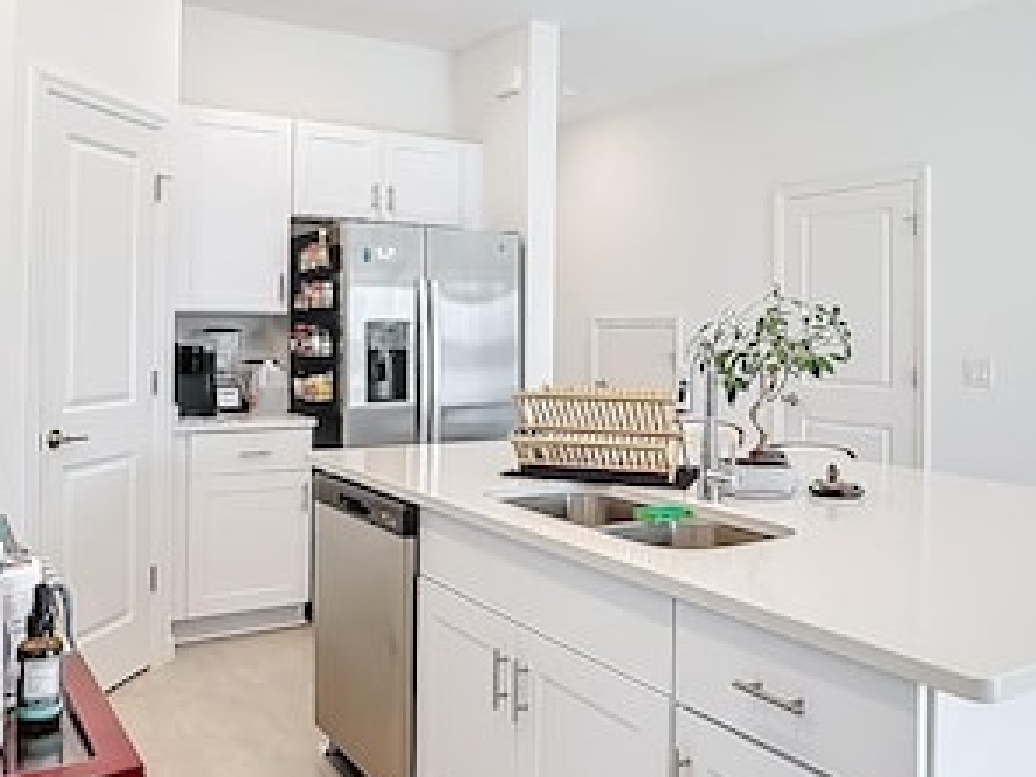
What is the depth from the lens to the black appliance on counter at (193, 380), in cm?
432.8
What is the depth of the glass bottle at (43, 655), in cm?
75.0
